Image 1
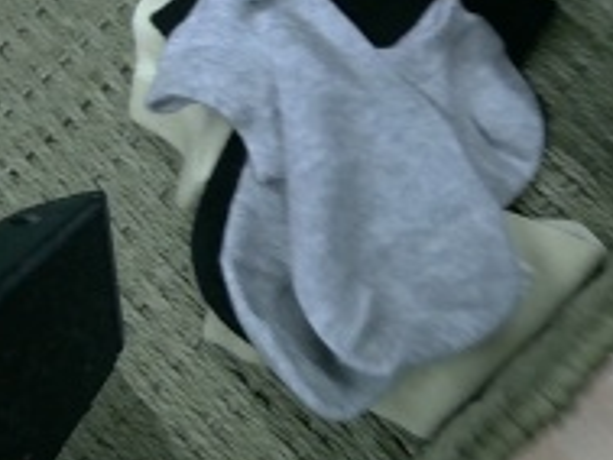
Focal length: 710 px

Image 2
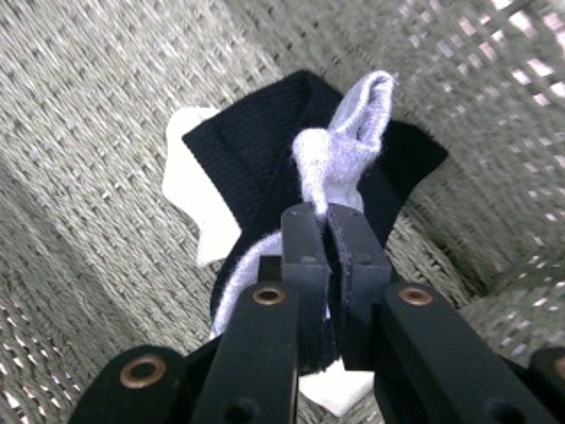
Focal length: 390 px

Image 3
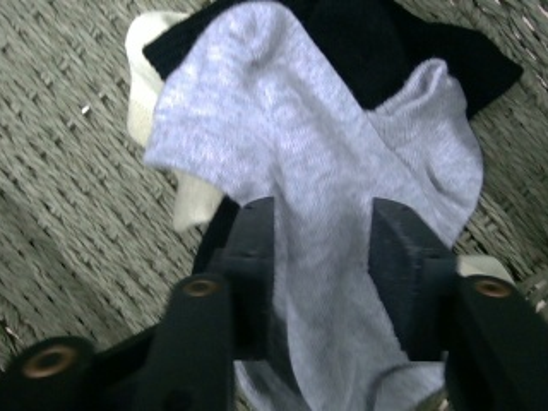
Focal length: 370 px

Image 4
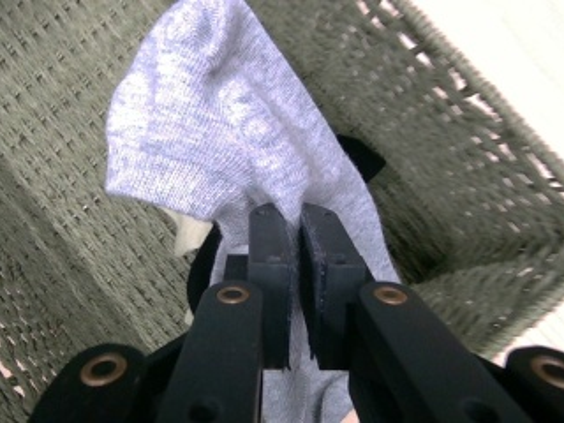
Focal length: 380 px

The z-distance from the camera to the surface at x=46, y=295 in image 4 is 254 millimeters.
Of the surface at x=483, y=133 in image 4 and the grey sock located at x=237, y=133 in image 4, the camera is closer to the grey sock located at x=237, y=133 in image 4.
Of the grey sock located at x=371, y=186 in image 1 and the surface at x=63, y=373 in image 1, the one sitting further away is the grey sock located at x=371, y=186 in image 1.
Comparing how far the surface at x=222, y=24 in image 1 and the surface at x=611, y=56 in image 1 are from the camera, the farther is the surface at x=611, y=56 in image 1.
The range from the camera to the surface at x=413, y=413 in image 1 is 219 millimeters.
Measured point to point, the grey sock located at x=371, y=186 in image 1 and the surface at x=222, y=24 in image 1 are 66 millimeters apart.
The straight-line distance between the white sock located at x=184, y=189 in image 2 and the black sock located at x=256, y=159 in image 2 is 47 millimeters.
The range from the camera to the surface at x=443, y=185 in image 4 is 234 millimeters.
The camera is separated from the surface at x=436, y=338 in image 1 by 199 millimeters.
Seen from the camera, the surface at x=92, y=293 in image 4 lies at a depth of 255 millimeters.
